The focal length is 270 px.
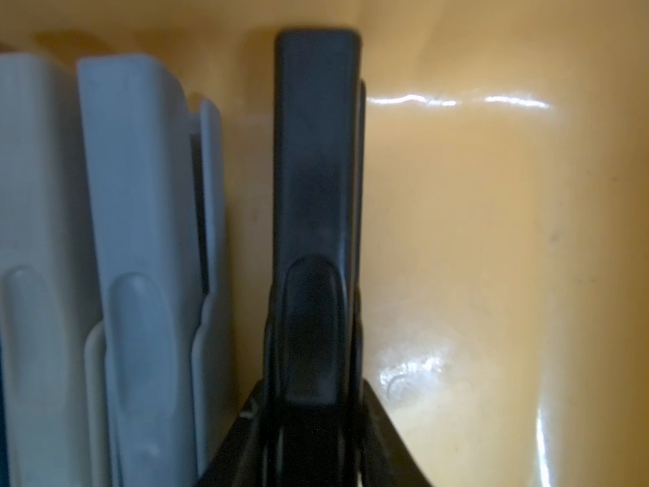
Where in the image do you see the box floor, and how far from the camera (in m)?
(484, 253), 0.097 m

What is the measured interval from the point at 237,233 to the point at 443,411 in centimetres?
9.7

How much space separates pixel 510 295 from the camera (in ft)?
0.32

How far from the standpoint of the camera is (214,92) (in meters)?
0.09

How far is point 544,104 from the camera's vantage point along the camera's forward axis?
9.2 cm

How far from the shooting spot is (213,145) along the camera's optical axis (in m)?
0.08

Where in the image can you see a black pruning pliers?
(315,169)

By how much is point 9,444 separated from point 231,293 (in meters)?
0.06

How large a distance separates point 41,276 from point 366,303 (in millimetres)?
91

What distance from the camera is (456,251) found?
0.317 feet

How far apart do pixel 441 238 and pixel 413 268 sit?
14 millimetres

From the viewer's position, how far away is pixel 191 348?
68 mm

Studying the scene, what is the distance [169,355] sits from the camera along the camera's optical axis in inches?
2.53

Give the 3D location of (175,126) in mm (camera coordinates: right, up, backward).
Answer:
(-37, 27, -66)

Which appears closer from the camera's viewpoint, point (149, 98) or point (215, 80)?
point (149, 98)

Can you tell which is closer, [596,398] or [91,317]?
[91,317]

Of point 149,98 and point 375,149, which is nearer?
point 149,98

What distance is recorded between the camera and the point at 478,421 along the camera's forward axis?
103 mm

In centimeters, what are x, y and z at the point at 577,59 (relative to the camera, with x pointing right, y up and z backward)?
(8.1, 5.5, -8.8)
